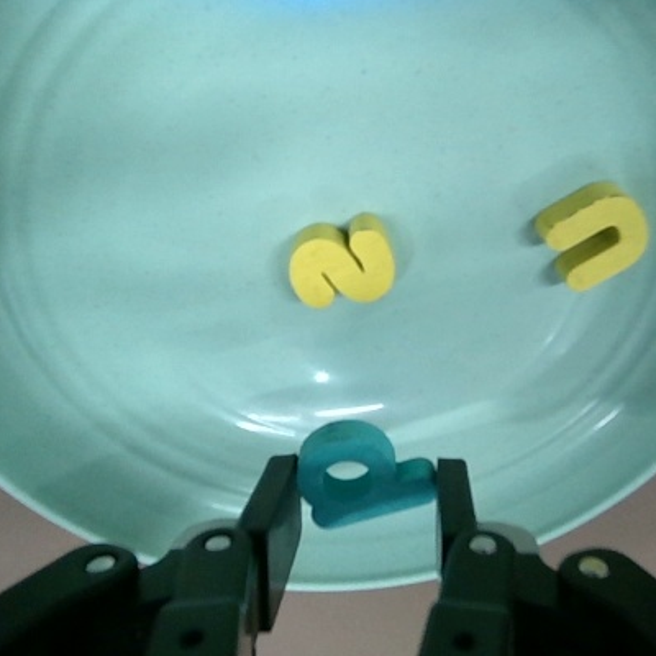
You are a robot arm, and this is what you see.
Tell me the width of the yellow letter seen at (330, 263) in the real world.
roughly 0.018 meters

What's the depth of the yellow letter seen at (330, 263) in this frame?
roughly 0.150 meters

